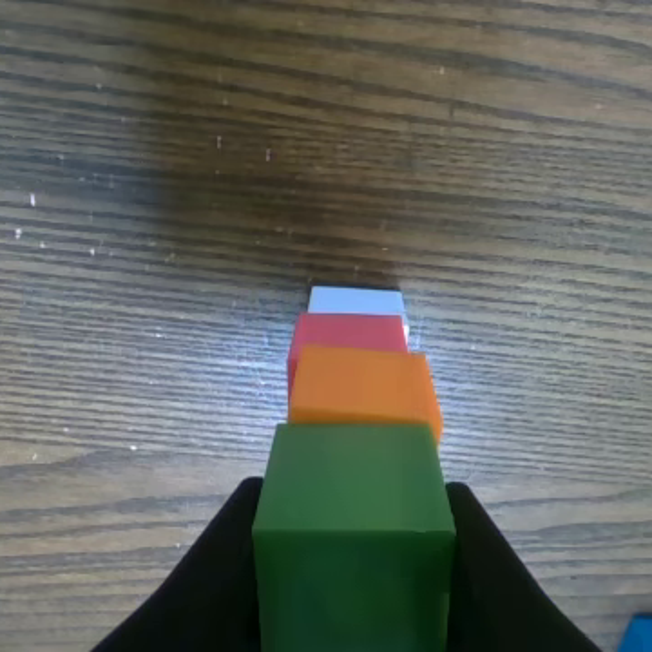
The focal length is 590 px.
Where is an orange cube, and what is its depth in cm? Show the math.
Pixel: (359, 386)
Opposite edges: (296, 381), (434, 398)
Apparent size = sqrt((434 - 296)^2 + (398 - 381)^2) = 139 px
Real size ≈ 2.4 cm
Distance from the camera = focal length * real size / apparent size = 590 * 2.4 / 139 = 10.2 cm
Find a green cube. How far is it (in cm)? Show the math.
Pixel: (355, 522)
Opposite edges: (254, 537), (453, 537)
Apparent size = 453 - 254 = 199 px
Real size ≈ 2.5 cm
Distance from the camera = focal length * real size / apparent size = 590 * 2.5 / 199 = 7.4 cm
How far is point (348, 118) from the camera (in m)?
0.154
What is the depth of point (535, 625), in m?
0.060
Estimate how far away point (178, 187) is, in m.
0.161
